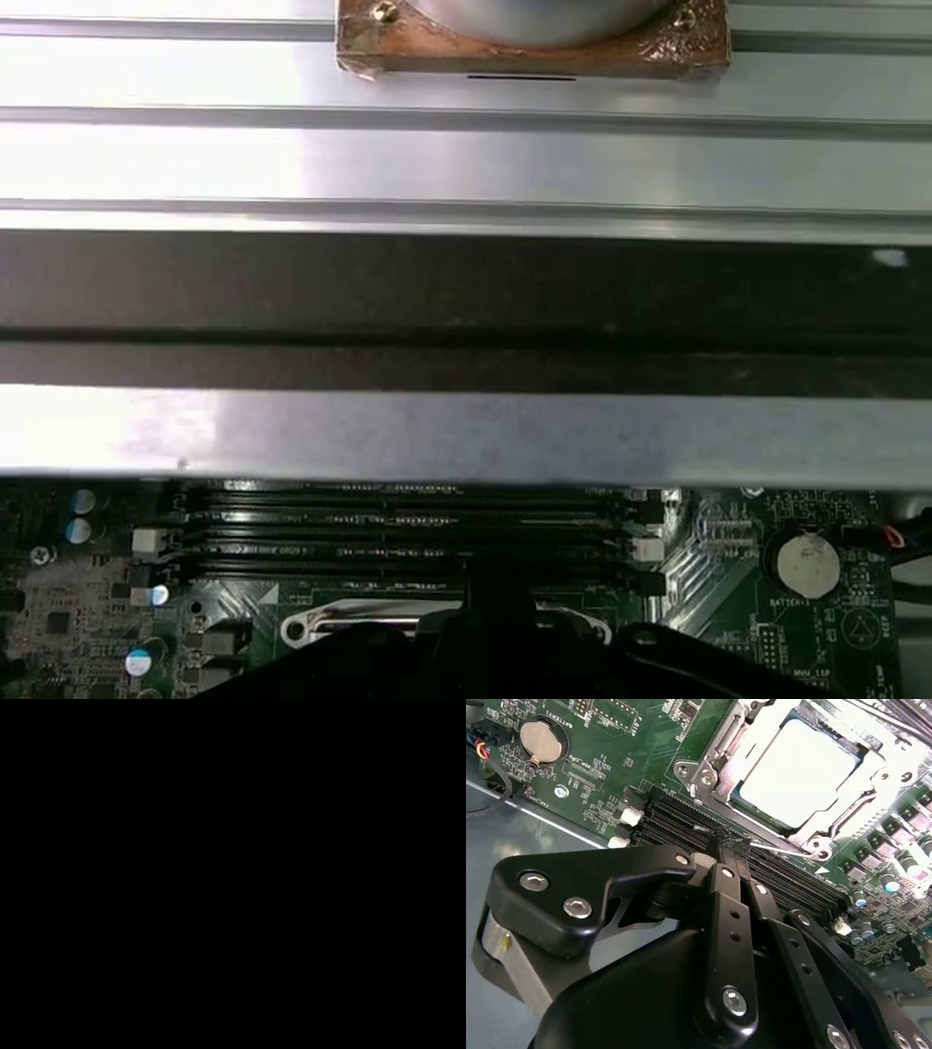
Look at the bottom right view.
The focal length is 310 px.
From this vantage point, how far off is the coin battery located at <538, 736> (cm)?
14.6 cm
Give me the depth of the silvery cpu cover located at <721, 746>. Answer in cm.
14.0 cm
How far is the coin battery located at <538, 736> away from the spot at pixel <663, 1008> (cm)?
14.3 cm
